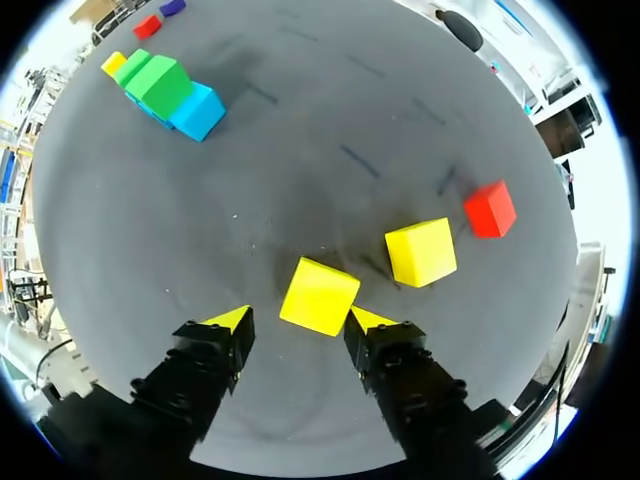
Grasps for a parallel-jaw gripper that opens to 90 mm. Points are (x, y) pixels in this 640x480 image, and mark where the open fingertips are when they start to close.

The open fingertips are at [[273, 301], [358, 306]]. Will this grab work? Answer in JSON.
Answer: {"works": true}

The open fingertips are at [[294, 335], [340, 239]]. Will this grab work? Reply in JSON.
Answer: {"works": true}

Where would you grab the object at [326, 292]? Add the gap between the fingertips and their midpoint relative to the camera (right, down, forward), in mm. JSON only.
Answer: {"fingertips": [[272, 273], [366, 307]], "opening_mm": 59, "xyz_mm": [9, 33, 116]}

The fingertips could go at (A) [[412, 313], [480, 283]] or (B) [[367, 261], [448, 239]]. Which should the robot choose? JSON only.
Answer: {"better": "B", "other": "misses"}

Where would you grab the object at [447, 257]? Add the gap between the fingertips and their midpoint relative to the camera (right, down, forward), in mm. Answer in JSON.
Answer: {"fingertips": [[356, 239], [454, 242]], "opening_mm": 73, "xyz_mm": [65, 5, 118]}

